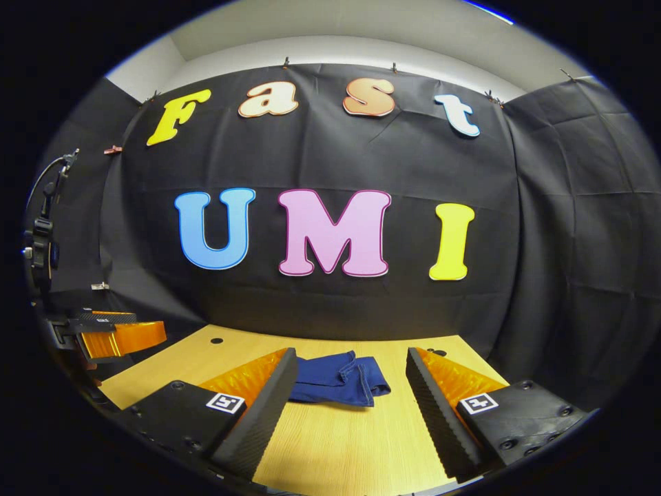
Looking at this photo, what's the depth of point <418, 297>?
Close to 71.0 cm.

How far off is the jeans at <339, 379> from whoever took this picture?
It's roughly 49.6 cm from the lens.

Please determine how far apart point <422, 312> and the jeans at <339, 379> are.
The distance is about 40.9 cm.

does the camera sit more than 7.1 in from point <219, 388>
no

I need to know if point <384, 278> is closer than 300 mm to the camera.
no

